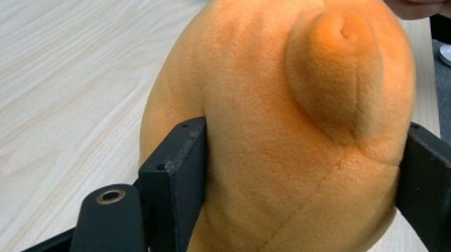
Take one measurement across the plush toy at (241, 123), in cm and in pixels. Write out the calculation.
Physical span ≈ 8.8 cm
Edge pixels: (141, 123), (408, 123)
Span in the image = 408 − 141 = 267 px
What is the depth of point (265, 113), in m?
0.075
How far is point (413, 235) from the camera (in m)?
0.169
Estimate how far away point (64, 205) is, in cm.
15.4
